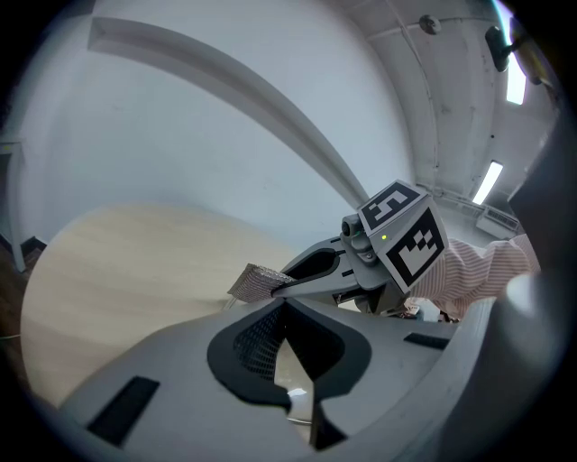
camera-nearest of the spot at pixel (206, 152) and the spot at pixel (215, 203) - the spot at pixel (206, 152)
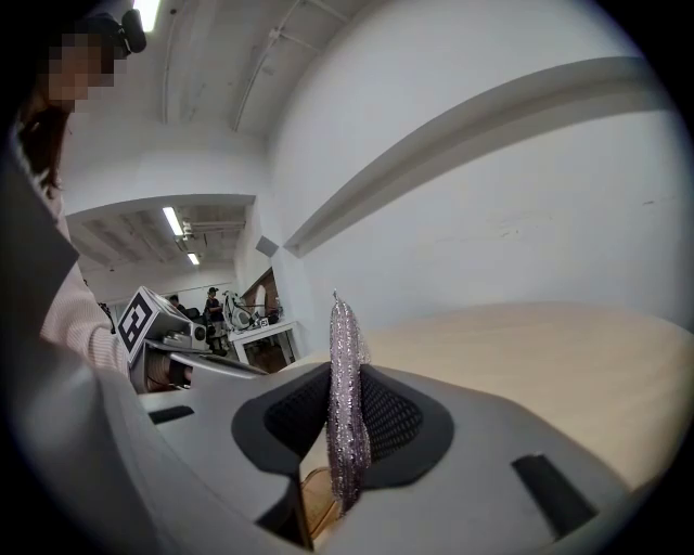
camera-nearest of the spot at pixel (198, 257) and the spot at pixel (223, 160) - the spot at pixel (223, 160)
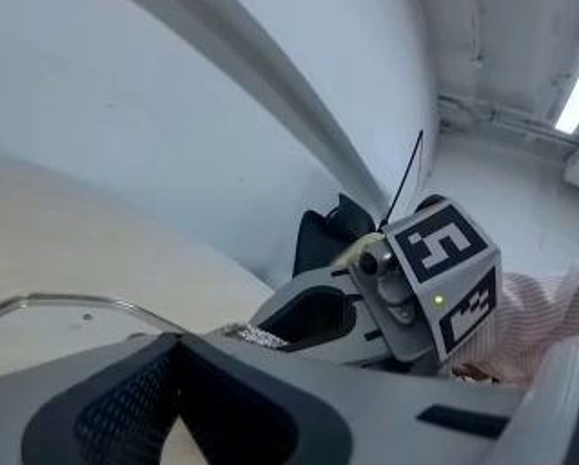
camera-nearest of the spot at pixel (284, 133) and the spot at pixel (427, 177) - the spot at pixel (284, 133)
